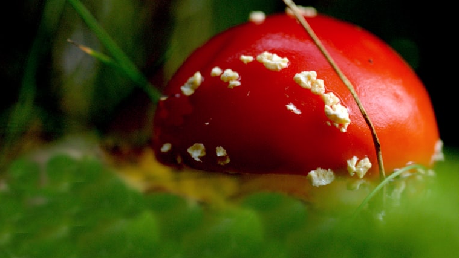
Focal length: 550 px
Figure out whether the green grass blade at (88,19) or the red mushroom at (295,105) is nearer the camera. red mushroom
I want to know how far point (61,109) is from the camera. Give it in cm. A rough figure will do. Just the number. 21
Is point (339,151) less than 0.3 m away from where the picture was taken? yes
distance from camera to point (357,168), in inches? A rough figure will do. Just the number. 5
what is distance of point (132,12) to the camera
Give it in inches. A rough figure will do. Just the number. 8
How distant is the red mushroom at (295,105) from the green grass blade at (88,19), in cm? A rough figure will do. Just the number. 7
